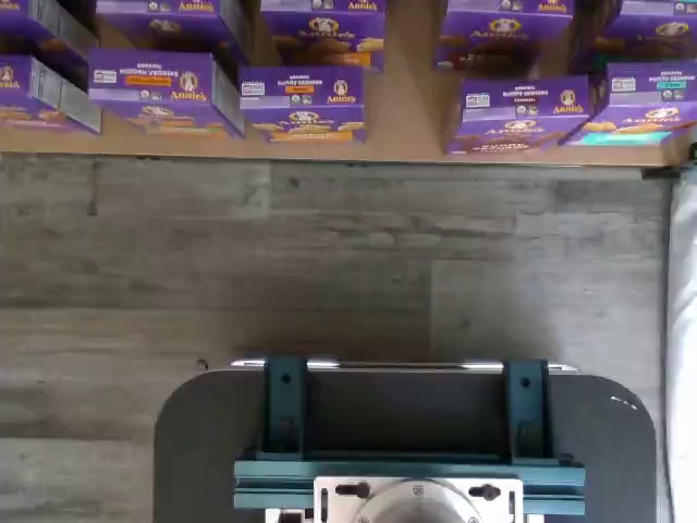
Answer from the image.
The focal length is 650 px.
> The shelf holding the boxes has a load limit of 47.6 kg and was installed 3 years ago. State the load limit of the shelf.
The shelf's load limit is 47.6 kg.
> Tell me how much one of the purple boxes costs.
Can't tell from the photo.
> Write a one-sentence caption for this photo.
Purple Annie's boxes sit on a shelf above a grey wood-look floor, with part of a robot gripper in view below.
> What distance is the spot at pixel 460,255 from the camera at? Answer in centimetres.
99.3 centimetres
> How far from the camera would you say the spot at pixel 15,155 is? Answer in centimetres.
101.6 centimetres
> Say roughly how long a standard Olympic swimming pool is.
A standard Olympic swimming pool is 50 metres long.
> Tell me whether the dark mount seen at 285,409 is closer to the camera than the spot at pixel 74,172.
yes
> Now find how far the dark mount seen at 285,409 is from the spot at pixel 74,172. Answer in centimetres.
59.3 centimetres
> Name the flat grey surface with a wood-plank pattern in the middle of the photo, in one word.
Floor
